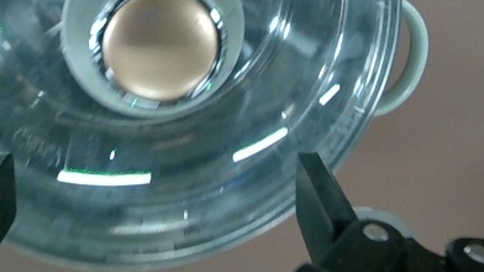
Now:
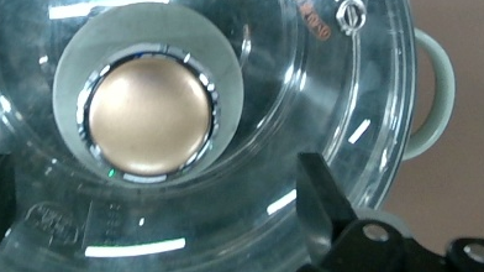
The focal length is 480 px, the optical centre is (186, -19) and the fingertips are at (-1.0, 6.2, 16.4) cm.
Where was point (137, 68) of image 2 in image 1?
[151, 0]
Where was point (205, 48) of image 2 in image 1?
out of view
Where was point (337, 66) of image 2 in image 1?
[321, 26]
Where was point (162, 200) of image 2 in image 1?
[143, 137]
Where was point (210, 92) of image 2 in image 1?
[219, 28]
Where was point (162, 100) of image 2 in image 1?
[175, 31]
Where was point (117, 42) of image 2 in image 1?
out of view
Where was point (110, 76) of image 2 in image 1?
[124, 6]
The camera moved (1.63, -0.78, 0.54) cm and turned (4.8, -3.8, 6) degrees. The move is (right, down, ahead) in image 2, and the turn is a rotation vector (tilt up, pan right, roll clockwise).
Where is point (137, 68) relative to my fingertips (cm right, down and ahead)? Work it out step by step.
Match in image 1: (151, 0)
Lens distortion: small
Corrected for the turn = (151, 0) rotated by (-4.8, 3.8, -6) degrees = (187, 42)
Parallax in x = 187 - 137 = 50 px
Pixels from centre = 187 - 186 = 1 px
Depth = (focal length × move right - pixels from centre × move ahead) / parallax = (480 × 1.63 - 1 × 0.54) / 50 = (782.4 - 0.54) / 50 = 781.86 / 50 = 15.6 cm
Right of the camera = (x - centre x) × depth / focal length = (137 - 186) × 15.6 / 480 = -1.6 cm
Down from the camera = (y - centre y) × depth / focal length = (68 - (-19)) × 15.6 / 480 = 2.8 cm
From the fingertips = (right, down, depth) - fingertips = (-1.6, 2.8, 15.6) - (-1.0, 6.2, 16.4) = (-0.6, -3.4, -0.8) cm
Between the fingers? no
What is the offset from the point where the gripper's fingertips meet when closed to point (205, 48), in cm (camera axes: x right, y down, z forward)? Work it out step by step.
Match in image 1: out of view, so can't triangulate
Depth by eye ≈ 16.6 cm
Right of the camera = (x - centre x) × depth / focal length = (205 - 186) × 16.6 / 480 = 0.7 cm
Down from the camera = (y - centre y) × depth / focal length = (48 - (-19)) × 16.6 / 480 = 2.3 cm
From the fingertips = (right, down, depth) - fingertips = (0.7, 2.3, 16.6) - (-1.0, 6.2, 16.4) = (1.7, -3.9, 0.2) cm
Between the fingers? no
